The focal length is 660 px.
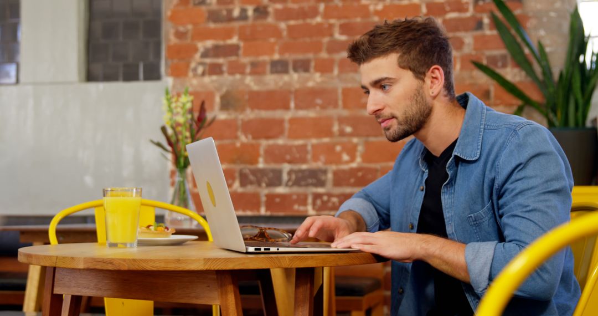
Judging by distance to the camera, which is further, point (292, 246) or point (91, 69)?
point (91, 69)

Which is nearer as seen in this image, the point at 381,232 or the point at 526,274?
the point at 526,274

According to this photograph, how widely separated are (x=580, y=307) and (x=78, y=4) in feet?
10.2

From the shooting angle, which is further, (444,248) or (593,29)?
(593,29)

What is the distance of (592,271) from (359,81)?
2093 mm

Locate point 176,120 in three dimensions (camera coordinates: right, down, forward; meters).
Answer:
(-0.55, -0.17, 3.00)

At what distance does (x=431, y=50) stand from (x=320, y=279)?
67 cm

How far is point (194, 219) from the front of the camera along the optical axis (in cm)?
290

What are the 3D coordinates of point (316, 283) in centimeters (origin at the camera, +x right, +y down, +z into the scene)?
(4, 30, 158)

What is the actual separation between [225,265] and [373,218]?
0.79 metres

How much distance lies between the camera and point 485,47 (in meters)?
3.18

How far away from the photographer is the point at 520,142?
1496 millimetres

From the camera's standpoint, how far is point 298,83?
131 inches

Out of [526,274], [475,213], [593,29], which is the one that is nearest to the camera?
[526,274]

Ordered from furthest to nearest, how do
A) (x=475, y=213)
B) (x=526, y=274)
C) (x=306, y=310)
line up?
(x=475, y=213), (x=306, y=310), (x=526, y=274)

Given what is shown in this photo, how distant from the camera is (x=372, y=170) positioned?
3.24 metres

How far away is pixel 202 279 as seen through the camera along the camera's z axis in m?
1.29

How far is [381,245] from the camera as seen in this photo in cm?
137

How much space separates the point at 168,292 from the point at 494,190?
0.76 m

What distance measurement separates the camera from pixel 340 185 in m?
3.28

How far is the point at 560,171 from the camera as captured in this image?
1.41m

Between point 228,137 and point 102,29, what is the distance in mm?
985

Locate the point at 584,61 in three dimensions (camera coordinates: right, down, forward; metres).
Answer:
(1.23, -0.42, 2.86)
